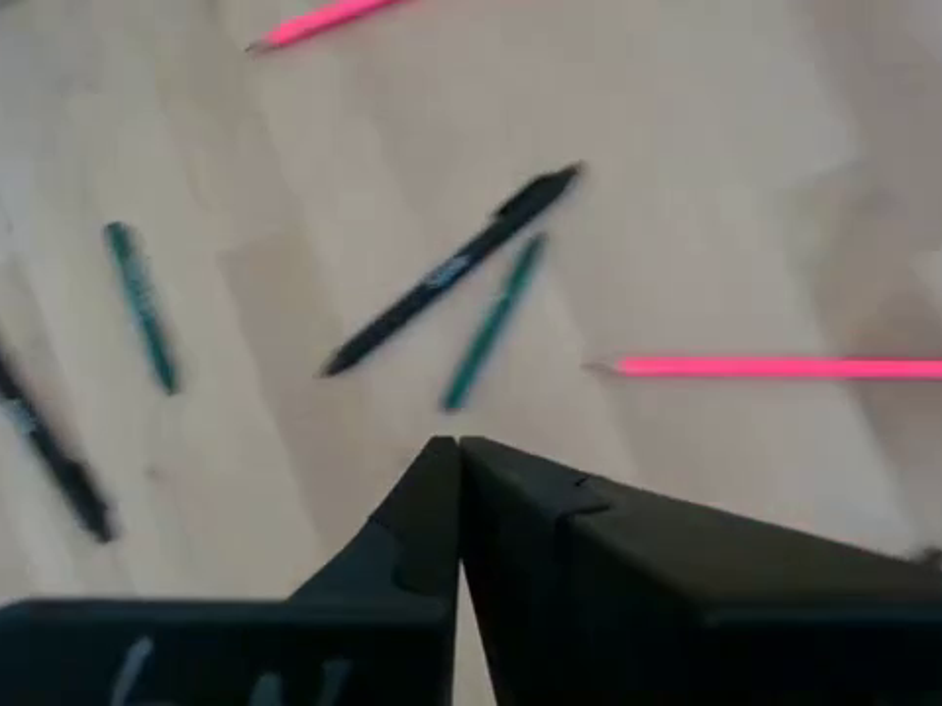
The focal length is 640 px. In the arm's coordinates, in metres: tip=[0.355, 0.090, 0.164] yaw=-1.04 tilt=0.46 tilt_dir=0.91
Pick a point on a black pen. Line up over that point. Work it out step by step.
Black pen: at (538, 195)
Spot straight below the gripper: (500, 422)
Gap right in the picture ~ 0.018 m
Gap up in the picture ~ 0.102 m
Picture right, in the arm's axes = (cos(yaw), sin(yaw)) = (cos(-1.04), sin(-1.04)) = (0.506, -0.862)
Picture up, in the arm's axes = (-sin(yaw), cos(yaw)) = (0.862, 0.506)
Move = gap right * picture right + gap up * picture up = 0.018 * (0.506, -0.862) + 0.102 * (0.862, 0.506) = (0.097, 0.036) m
Target = tip + move = (0.355, 0.090) + (0.097, 0.036) = (0.452, 0.126) m
Length of the move = sqrt(0.097**2 + 0.036**2) = 0.103 m
Lined up to begin with (within 0.02 m)? 0.103 >= 0.02, so no
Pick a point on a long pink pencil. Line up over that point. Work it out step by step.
Long pink pencil: at (780, 369)
Spot straight below the gripper: (500, 422)
Gap right in the picture ~ 0.119 m
Gap up in the picture ~ 0.023 m
Picture right, in the arm's axes = (cos(yaw), sin(yaw)) = (cos(-1.04), sin(-1.04)) = (0.506, -0.862)
Picture up, in the arm's axes = (-sin(yaw), cos(yaw)) = (0.862, 0.506)
Move = gap right * picture right + gap up * picture up = 0.119 * (0.506, -0.862) + 0.023 * (0.862, 0.506) = (0.080, -0.091) m
Target = tip + move = (0.355, 0.090) + (0.080, -0.091) = (0.435, -0.001) m
Length of the move = sqrt(0.080**2 + (-0.091)**2) = 0.121 m
Lined up to begin with (within 0.02 m)? 0.121 >= 0.02, so no
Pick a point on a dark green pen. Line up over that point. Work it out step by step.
Dark green pen: at (530, 255)
Spot straight below the gripper: (500, 422)
Gap right in the picture ~ 0.015 m
Gap up in the picture ~ 0.075 m
Picture right, in the arm's axes = (cos(yaw), sin(yaw)) = (cos(-1.04), sin(-1.04)) = (0.506, -0.862)
Picture up, in the arm's axes = (-sin(yaw), cos(yaw)) = (0.862, 0.506)
Move = gap right * picture right + gap up * picture up = 0.015 * (0.506, -0.862) + 0.075 * (0.862, 0.506) = (0.072, 0.025) m
Target = tip + move = (0.355, 0.090) + (0.072, 0.025) = (0.427, 0.115) m
Length of the move = sqrt(0.072**2 + 0.025**2) = 0.076 m
Lined up to begin with (within 0.02 m)? 0.076 >= 0.02, so no
